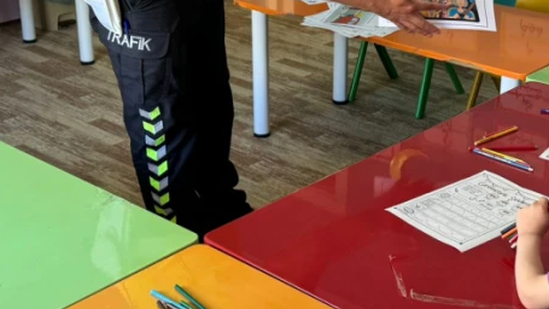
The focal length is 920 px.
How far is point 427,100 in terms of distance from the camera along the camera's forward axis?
4355 millimetres

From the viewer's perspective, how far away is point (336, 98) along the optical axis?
4.30m

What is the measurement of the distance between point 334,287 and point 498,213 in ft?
1.42

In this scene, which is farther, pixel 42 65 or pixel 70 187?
pixel 42 65

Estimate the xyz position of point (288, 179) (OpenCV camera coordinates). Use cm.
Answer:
(6, 9, 357)

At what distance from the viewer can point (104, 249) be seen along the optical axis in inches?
66.8

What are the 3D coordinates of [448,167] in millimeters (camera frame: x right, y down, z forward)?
(387, 28, 2028)

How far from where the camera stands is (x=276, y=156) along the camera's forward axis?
3773 millimetres

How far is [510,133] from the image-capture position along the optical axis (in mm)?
2196

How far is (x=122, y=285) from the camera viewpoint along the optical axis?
1.58 metres

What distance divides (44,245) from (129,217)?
17cm

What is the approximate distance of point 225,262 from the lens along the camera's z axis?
164 centimetres

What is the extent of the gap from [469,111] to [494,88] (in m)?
2.27

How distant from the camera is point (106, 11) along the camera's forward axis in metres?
2.37

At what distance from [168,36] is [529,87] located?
1.02m

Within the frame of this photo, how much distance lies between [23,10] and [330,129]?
6.83ft

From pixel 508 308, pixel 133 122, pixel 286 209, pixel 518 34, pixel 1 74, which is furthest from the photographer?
pixel 1 74

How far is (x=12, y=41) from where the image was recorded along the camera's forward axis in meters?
5.26

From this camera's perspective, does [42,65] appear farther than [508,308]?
Yes

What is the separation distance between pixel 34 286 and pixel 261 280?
38cm

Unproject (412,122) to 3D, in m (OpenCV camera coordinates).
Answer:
(0.62, -0.14, 4.11)

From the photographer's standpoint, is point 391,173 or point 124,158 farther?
point 124,158

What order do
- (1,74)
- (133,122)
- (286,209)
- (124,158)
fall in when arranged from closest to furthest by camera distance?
(286,209), (133,122), (124,158), (1,74)
